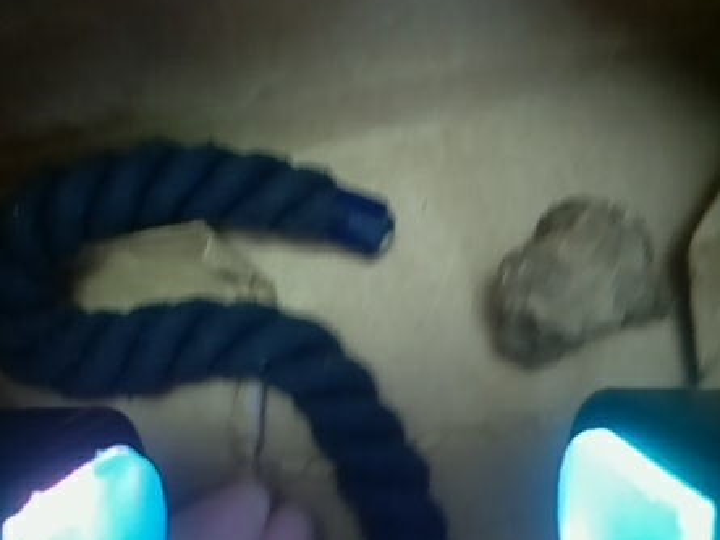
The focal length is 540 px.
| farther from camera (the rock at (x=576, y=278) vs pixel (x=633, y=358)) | pixel (x=633, y=358) |
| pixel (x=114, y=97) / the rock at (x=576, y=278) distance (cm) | 9.8 |
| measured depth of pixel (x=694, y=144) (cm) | 12.8 |
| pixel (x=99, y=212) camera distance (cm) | 10.4 |
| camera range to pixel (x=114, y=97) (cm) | 10.5 |
